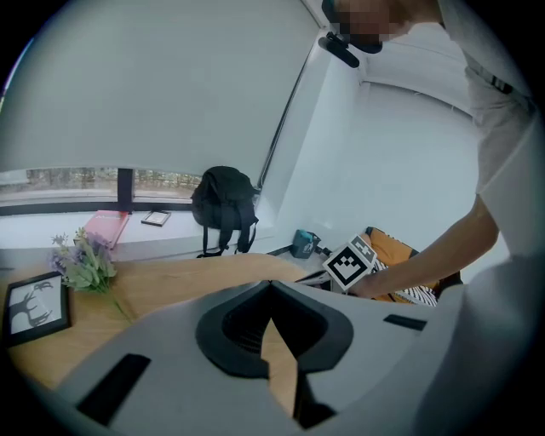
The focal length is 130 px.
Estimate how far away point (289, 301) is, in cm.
7.9
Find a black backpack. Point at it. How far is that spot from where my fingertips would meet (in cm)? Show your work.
Where the fingertips would meet: at (277, 280), depth ≈ 11.0 cm
Black backpack: at (222, 198), depth ≈ 64.3 cm
Forward = object depth - fingertip depth = 64.3 - 11.0 = 53.3 cm
Right of the fingertips ≈ -24.7 cm
Down from the fingertips ≈ -17.0 cm
Straight-line distance = √(forward² + right² + down²) = √(53.3² + (-24.7)² + (-17.0)²) = 61.2 cm
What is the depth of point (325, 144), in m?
1.016
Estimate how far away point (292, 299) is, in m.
0.076
